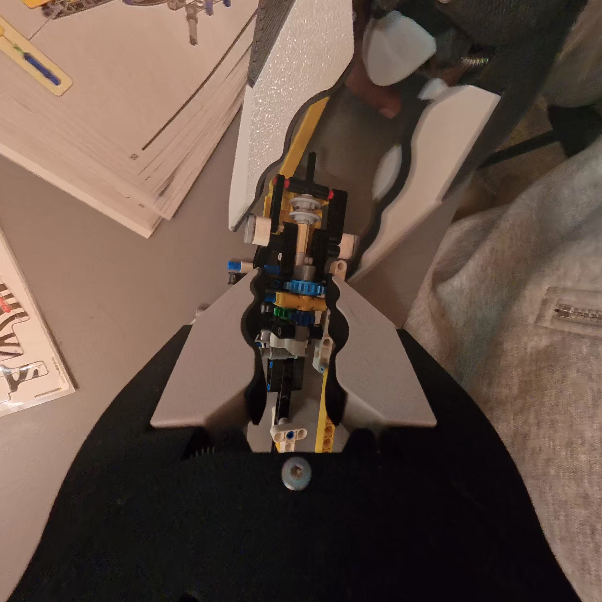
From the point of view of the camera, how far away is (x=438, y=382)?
0.242 feet

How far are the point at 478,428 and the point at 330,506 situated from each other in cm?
4.2

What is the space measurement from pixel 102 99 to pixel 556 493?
0.285 m

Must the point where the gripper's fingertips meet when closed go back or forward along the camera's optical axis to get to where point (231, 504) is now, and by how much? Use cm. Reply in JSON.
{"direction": "back", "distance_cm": 10.7}

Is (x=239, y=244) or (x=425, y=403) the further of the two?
(x=239, y=244)

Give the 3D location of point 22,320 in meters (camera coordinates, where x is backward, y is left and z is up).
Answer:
(-0.134, 0.148, -0.010)

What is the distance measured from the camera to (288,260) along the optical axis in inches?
5.56

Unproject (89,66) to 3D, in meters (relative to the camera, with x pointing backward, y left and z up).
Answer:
(-0.129, 0.108, 0.119)

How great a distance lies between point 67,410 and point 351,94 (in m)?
0.275

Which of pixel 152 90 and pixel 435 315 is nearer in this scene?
pixel 152 90

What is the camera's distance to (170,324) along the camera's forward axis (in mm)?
160

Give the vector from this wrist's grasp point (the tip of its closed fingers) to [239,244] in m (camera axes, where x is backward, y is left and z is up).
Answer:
(-0.016, 0.041, 0.024)

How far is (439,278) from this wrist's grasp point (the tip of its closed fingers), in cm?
16.0

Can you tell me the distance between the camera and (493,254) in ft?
0.678

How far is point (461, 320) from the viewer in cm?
22.0

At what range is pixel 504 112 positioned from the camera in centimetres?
10.0

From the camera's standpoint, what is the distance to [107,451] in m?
0.057

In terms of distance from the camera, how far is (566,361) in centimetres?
12.6

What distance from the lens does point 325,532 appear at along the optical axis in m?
0.043

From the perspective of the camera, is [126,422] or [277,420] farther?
[277,420]

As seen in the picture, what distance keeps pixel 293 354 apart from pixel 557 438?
12.8cm

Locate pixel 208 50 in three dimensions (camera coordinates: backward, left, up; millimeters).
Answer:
(-141, 52, 141)

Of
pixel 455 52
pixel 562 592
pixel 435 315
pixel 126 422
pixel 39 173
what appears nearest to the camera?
pixel 562 592

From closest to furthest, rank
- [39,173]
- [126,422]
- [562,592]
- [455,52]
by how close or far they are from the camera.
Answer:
[562,592] < [126,422] < [455,52] < [39,173]

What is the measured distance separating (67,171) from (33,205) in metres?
0.024

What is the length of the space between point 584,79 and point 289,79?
10.12 inches

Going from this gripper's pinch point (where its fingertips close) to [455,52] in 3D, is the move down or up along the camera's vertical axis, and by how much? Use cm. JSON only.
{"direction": "up", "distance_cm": 7.4}
